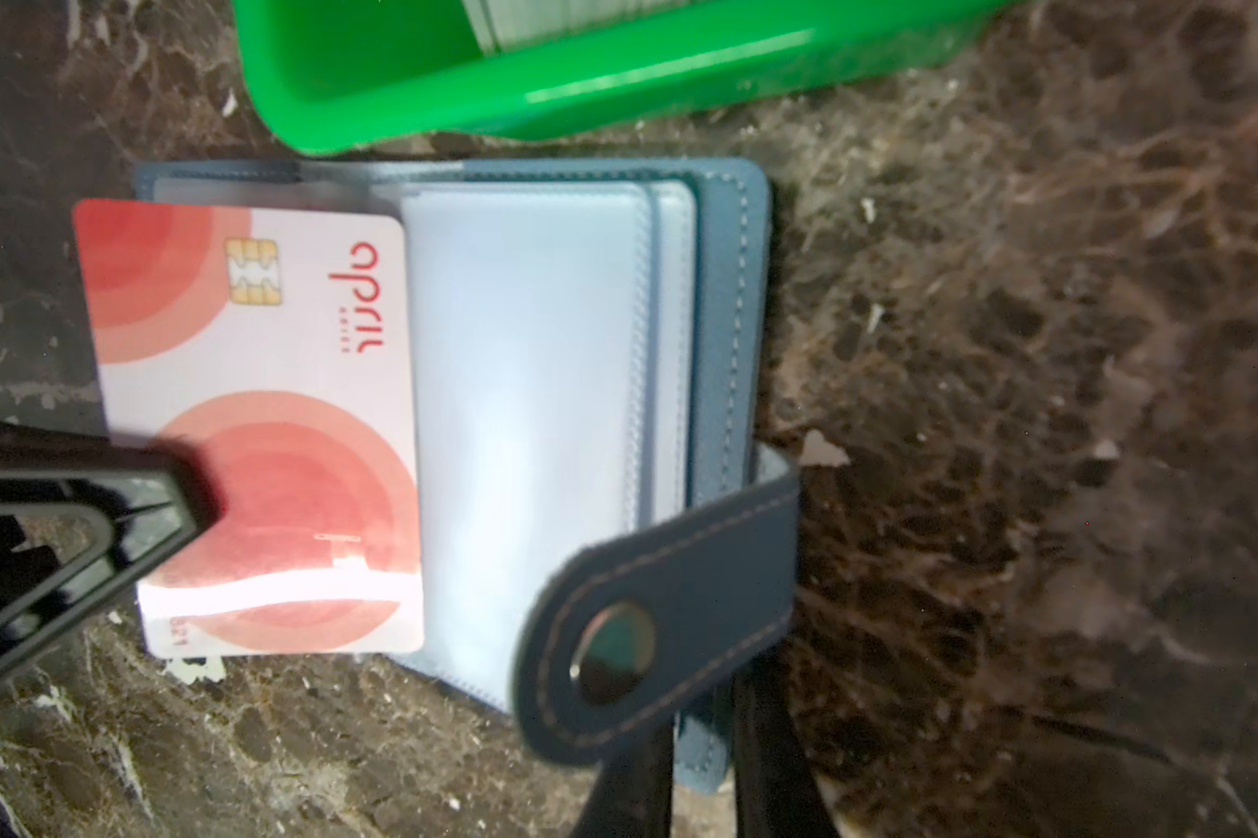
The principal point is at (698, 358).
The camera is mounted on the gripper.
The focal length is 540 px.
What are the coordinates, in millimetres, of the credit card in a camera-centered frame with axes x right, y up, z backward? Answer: -80, -1, -101
